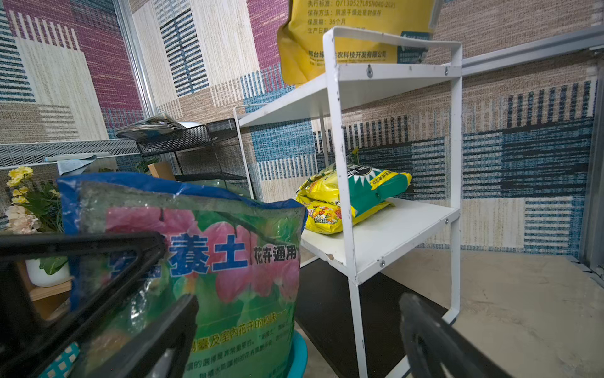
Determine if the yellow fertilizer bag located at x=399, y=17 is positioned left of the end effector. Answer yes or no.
No
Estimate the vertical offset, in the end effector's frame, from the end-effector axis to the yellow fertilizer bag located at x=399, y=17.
Up: 13.4 cm
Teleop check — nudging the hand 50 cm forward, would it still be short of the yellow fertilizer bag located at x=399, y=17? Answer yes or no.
No
